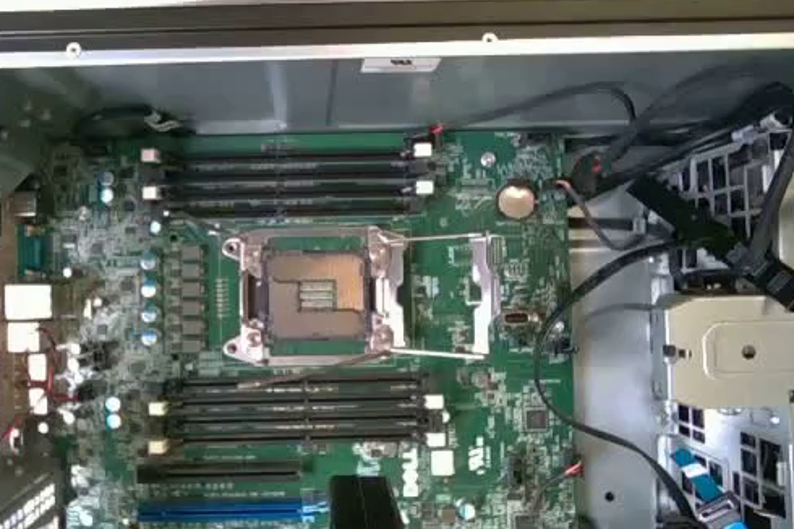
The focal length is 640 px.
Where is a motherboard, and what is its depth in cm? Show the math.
Position in the image: (292, 310)
Edge pixels: (33, 376), (533, 333)
Apparent size = √((533 - 33)² + (376 - 333)²) = 502 px
Actual size ≈ 27.6 cm
Depth = focal length × actual size / apparent size = 640 × 27.6 / 502 = 35.2 cm
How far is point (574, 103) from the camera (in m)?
0.292
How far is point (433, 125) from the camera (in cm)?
34.6
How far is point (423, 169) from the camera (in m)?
0.345
